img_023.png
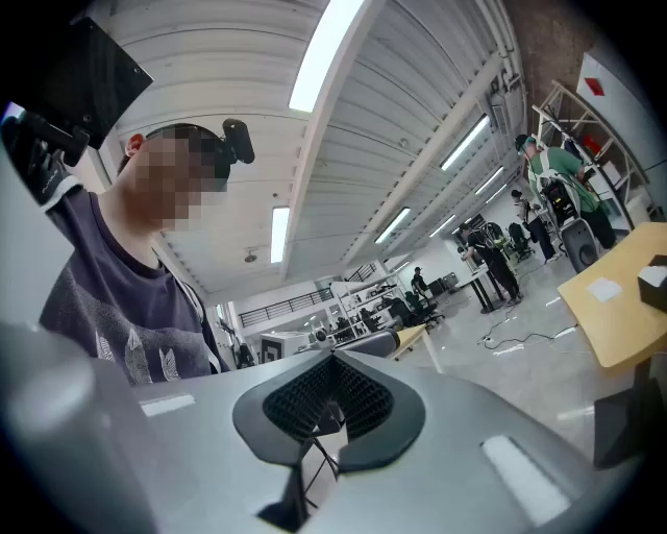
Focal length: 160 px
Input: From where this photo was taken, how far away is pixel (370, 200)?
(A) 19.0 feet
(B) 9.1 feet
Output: B
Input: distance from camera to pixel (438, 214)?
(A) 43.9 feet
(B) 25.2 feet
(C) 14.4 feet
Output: C
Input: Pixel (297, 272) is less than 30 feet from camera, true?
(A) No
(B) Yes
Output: B
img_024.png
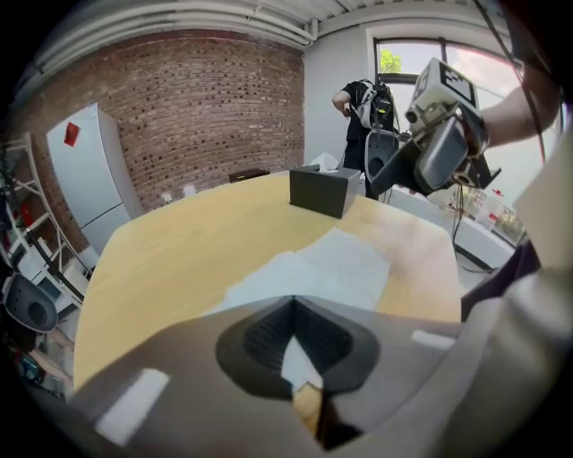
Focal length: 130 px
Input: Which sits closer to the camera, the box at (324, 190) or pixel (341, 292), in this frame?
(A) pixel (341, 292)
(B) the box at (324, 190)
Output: A
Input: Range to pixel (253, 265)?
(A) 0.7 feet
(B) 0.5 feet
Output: B
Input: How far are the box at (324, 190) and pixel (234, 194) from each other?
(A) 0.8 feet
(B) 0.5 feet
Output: A
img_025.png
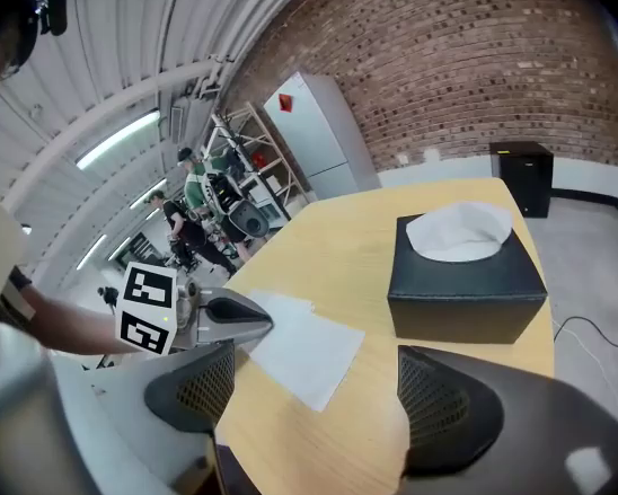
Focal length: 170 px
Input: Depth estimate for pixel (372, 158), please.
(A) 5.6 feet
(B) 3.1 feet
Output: A
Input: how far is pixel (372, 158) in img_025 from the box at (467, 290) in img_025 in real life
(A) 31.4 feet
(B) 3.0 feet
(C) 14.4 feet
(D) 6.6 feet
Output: D
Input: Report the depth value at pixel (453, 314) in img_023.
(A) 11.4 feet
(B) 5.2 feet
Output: A
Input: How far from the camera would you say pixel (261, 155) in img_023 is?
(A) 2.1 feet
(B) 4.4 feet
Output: B
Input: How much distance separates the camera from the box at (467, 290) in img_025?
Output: 0.3 feet
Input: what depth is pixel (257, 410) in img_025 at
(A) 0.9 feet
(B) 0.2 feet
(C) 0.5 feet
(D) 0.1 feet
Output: C
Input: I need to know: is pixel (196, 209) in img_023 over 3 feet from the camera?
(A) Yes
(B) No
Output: A
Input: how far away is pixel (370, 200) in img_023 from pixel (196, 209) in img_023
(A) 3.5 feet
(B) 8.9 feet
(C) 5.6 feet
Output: B
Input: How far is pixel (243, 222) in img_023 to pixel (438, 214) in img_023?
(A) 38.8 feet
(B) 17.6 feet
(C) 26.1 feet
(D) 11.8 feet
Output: B
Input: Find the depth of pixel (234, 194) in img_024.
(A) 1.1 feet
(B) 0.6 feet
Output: A
